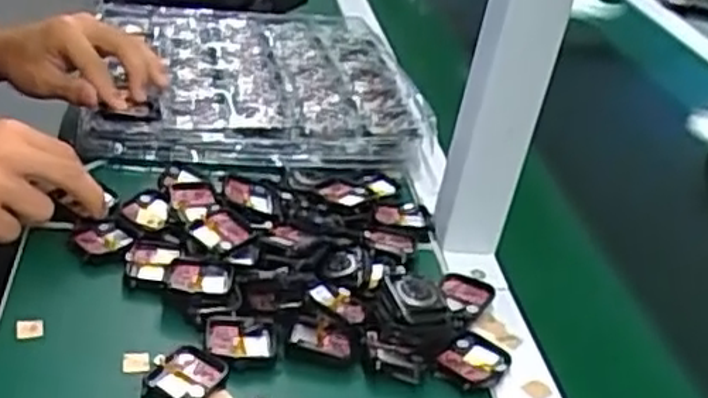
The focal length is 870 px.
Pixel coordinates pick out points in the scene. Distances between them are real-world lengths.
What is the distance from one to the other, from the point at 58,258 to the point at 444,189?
28.5cm

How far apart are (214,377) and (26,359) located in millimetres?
114

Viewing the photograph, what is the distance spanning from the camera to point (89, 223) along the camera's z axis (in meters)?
0.598

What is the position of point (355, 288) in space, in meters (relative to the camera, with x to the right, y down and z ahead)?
(0.000, 0.059, 0.577)

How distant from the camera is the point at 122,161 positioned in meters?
0.693

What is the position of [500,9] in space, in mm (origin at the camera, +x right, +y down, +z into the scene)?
(91, -119, 568)

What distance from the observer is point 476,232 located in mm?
648

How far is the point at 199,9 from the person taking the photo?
0.889 m

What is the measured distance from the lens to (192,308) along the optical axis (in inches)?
21.16

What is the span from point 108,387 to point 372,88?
1.414 feet

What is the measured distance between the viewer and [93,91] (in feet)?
2.208

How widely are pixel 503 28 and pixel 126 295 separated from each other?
295mm

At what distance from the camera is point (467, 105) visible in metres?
0.608

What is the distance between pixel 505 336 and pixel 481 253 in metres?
0.086

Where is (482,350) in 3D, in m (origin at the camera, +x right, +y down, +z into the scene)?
(0.078, 0.094, 0.551)

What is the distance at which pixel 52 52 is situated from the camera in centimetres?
67.4

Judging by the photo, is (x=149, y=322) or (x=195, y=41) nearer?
(x=149, y=322)

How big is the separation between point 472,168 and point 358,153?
13.4 centimetres

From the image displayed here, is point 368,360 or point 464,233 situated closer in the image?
point 368,360

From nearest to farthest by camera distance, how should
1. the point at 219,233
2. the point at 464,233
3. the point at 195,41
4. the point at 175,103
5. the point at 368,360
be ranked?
the point at 368,360 < the point at 219,233 < the point at 464,233 < the point at 175,103 < the point at 195,41

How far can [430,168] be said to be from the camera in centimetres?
74.7

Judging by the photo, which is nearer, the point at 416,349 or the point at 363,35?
the point at 416,349

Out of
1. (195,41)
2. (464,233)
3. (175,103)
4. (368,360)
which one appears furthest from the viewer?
(195,41)
